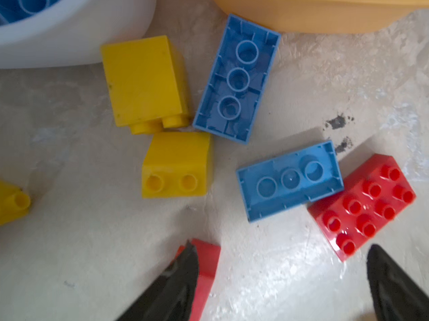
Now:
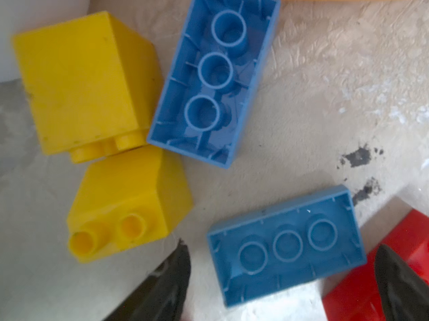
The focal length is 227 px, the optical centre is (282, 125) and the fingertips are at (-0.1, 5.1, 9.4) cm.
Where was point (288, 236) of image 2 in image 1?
[291, 173]
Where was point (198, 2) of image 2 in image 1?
[226, 34]
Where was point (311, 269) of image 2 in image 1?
[307, 195]
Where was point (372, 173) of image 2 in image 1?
[346, 133]
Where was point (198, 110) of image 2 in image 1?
[226, 105]
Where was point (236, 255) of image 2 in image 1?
[256, 186]
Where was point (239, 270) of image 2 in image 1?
[257, 198]
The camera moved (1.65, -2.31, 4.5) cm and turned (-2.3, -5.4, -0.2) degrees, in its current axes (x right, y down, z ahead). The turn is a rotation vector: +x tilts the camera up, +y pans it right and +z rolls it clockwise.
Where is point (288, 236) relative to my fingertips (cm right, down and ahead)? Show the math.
Same point in image 1: (291, 173)
Lens distortion: small
Without the rotation = (291, 173) rotated by (2.3, 5.4, 0.2) degrees = (312, 164)
Parallax in y = 164 - 236 = -72 px
Pixels from centre = 164 - 125 = 39 px
Depth = (focal length * move down - pixels from centre * move ahead) / parallax = (227 * (-2.31) - 39 * 4.5) / (-72) = (-524.37 - 175.5) / (-72) = -699.87 / (-72) = 9.7 cm
Right of the camera ~ 0.3 cm
Down from the camera ~ 4.5 cm
Offset = (right, down, depth) - fingertips = (0.3, 4.5, 9.7) - (-0.1, 5.1, 9.4) = (0.4, -0.6, 0.3) cm
If I closed now, would that point be between the fingertips? maybe
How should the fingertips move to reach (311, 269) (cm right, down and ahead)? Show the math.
Same point in image 1: (307, 195)
Lens distortion: small
Without the rotation = (307, 195) rotated by (2.3, 5.4, 0.2) degrees = (328, 186)
Parallax in y = 186 - 269 = -83 px
Pixels from centre = 186 - 125 = 61 px
Depth = (focal length * move down - pixels from centre * move ahead) / parallax = (227 * (-2.31) - 61 * 4.5) / (-83) = (-524.37 - 274.5) / (-83) = -798.87 / (-83) = 9.6 cm
Right of the camera ~ 1.2 cm
Down from the camera ~ 5.7 cm
Offset = (right, down, depth) - fingertips = (1.2, 5.7, 9.6) - (-0.1, 5.1, 9.4) = (1.3, 0.6, 0.2) cm
If I closed now, would that point be between the fingertips? yes
